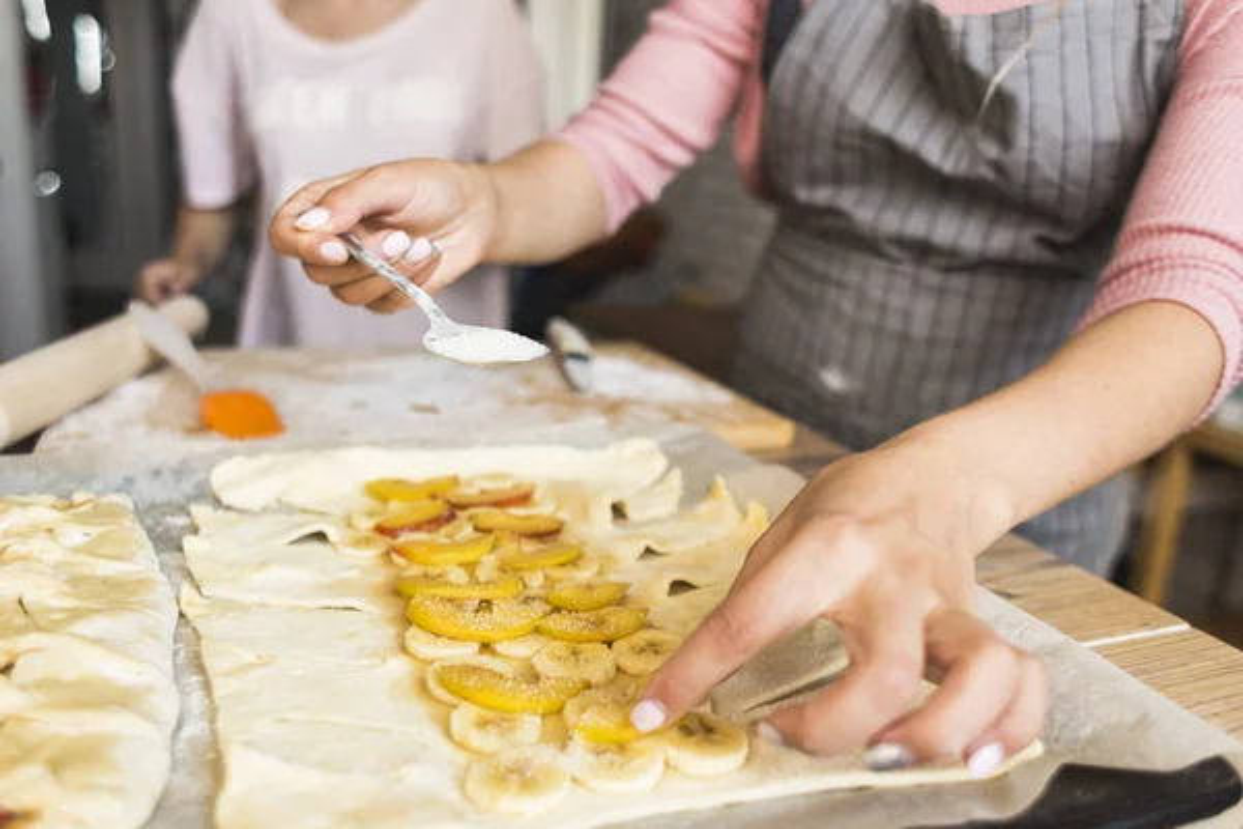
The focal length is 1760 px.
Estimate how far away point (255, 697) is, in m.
0.783
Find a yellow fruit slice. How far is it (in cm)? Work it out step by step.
Position in the image: (508, 691)
Edges: (438, 678), (572, 697)
Size in pixels = sqrt((572 - 438)^2 + (697 - 678)^2) = 135 px
Real size ≈ 6.0 cm
Depth = focal length * real size / size in pixels = 1760 * 6.0 / 135 = 78.2 cm
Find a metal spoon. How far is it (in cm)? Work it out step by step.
Position in the image: (448, 328)
Edges: (340, 239), (529, 361)
Size in pixels = sqrt((529 - 340)^2 + (361 - 239)^2) = 225 px
Real size ≈ 11.5 cm
Depth = focal length * real size / size in pixels = 1760 * 11.5 / 225 = 90.0 cm
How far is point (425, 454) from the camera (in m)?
1.076
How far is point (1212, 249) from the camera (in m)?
0.844
